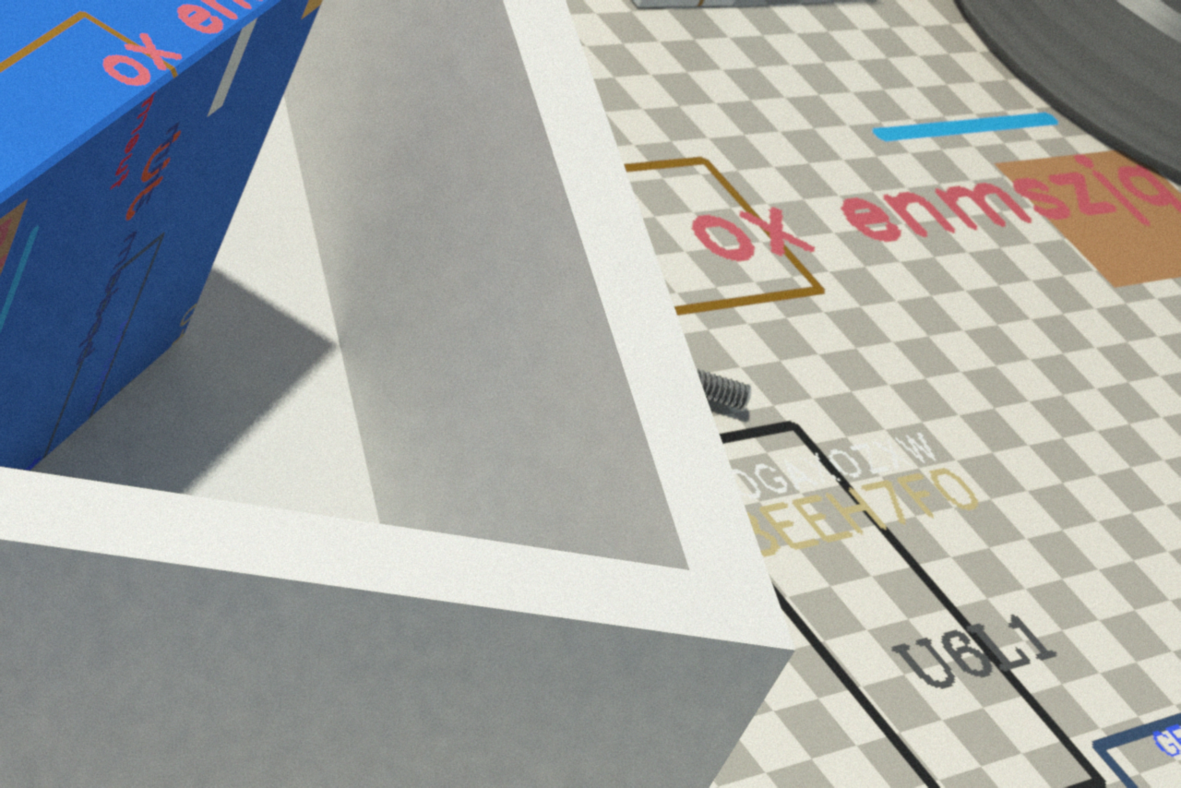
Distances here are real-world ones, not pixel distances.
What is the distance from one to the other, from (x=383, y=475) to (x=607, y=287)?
0.075m

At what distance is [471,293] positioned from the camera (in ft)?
1.414

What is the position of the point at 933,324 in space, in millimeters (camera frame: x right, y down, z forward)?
(66, -14, 566)

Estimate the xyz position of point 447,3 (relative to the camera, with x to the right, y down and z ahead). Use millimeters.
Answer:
(-22, -62, 460)

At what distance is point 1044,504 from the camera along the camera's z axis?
1.752 ft

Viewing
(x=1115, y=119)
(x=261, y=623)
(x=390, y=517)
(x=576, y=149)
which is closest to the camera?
(x=261, y=623)

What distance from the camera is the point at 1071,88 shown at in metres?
0.650

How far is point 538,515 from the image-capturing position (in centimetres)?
39.6

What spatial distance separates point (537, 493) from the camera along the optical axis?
1.303 feet

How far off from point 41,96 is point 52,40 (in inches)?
0.52

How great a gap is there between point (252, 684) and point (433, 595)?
0.92 inches

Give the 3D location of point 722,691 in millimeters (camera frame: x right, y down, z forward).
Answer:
(16, 36, 351)

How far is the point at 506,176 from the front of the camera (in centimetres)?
42.6

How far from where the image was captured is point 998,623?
1.642ft

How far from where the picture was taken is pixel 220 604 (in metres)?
0.323

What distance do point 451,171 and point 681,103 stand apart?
0.152 meters

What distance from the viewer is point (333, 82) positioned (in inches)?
19.88

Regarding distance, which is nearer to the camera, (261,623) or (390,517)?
(261,623)

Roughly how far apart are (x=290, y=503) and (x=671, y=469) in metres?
0.098

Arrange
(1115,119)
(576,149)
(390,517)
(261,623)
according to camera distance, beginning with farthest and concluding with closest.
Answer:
(1115,119), (390,517), (576,149), (261,623)

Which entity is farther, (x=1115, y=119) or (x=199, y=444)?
(x=1115, y=119)
